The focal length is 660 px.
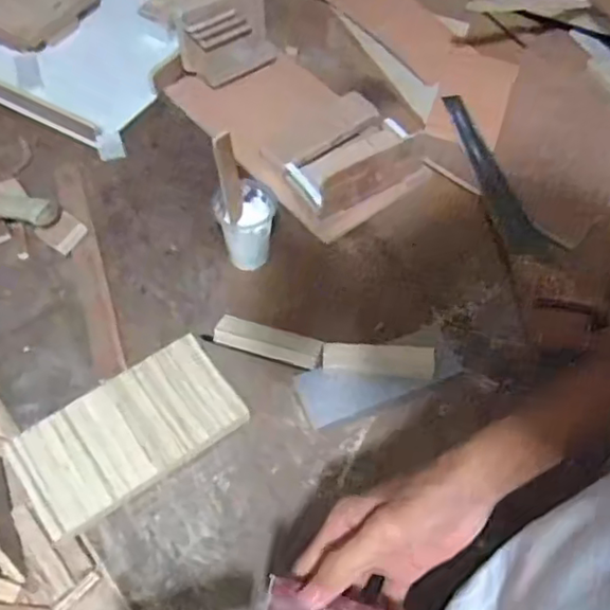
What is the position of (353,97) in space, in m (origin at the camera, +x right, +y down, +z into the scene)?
(0.065, -0.274, 0.871)

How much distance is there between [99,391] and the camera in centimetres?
66.8

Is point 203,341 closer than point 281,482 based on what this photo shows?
No

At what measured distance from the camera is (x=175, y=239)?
2.634ft

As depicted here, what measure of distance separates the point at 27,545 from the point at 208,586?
19.7 centimetres

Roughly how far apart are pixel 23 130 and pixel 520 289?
0.69 meters

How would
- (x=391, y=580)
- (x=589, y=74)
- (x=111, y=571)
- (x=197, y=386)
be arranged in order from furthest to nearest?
(x=589, y=74), (x=197, y=386), (x=111, y=571), (x=391, y=580)

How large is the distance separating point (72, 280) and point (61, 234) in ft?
0.22

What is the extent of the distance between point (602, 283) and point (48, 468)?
2.052ft

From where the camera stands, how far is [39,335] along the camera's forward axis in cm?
73.1

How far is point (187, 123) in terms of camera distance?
36.64 inches

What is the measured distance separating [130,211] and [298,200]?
205 millimetres

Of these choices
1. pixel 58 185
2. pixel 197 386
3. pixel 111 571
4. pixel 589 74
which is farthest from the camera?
pixel 589 74

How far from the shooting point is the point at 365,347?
676 millimetres

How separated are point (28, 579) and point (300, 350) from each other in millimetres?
341

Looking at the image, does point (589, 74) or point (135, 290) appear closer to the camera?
point (135, 290)

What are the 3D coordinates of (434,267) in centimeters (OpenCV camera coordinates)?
(15.4, -4.4, 77.1)

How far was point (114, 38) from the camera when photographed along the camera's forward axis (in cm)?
102.1

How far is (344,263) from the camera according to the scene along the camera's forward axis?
792 millimetres

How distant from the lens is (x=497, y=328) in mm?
724

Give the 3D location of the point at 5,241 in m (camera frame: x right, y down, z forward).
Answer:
(-0.354, -0.074, 0.797)

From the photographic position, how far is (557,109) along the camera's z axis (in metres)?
0.89

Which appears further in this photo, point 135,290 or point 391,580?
point 135,290
